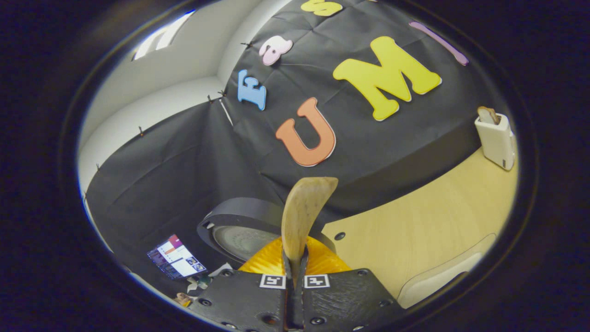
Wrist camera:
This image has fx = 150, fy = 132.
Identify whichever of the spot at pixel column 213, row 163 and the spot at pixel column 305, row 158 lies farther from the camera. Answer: the spot at pixel column 213, row 163
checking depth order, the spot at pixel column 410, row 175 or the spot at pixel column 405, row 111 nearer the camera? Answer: the spot at pixel column 405, row 111
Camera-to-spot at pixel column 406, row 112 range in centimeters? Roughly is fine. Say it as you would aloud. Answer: thirty-nine centimetres
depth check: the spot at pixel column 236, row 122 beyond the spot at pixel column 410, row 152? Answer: yes
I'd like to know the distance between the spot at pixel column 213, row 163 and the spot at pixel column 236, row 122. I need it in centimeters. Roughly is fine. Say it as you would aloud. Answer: thirty-nine centimetres
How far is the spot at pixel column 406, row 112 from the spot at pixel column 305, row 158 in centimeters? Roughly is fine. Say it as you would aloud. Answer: fifty-seven centimetres
